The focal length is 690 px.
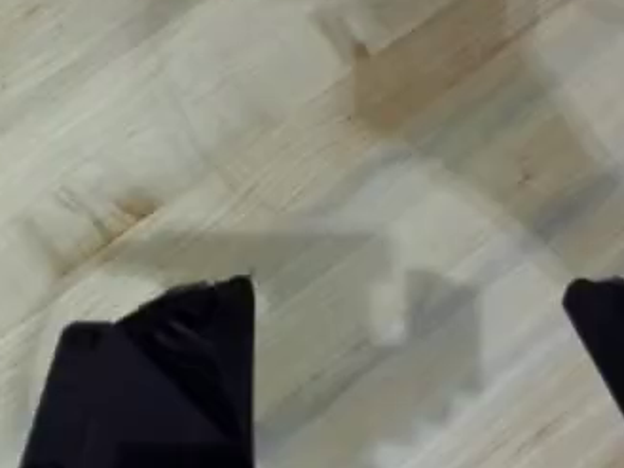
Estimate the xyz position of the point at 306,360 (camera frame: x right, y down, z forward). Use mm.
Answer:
(-4, 77, 419)

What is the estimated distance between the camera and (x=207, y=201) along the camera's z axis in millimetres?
420

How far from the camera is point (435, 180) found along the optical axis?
440 mm

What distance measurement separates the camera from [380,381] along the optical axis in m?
0.423

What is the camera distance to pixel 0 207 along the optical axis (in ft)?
1.321

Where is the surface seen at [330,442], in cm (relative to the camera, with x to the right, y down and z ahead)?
(1.1, 12.6, 41.6)

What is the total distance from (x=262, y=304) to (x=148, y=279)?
0.231 ft

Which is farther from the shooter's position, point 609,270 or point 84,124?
point 609,270

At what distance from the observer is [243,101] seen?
42.9 cm

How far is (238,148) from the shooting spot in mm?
425

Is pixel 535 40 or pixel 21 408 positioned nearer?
pixel 21 408

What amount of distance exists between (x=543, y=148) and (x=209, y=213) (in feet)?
0.704

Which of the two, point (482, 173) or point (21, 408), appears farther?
point (482, 173)

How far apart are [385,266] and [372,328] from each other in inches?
1.55

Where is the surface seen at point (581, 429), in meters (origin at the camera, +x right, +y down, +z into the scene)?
(0.164, 0.120, 0.438)

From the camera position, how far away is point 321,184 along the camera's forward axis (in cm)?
43.0

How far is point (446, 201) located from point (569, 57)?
0.409 feet

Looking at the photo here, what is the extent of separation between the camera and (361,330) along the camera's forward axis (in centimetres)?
42.5

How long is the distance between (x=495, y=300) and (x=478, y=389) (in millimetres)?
56

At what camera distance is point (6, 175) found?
40.5 centimetres

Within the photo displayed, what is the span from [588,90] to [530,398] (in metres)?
0.199
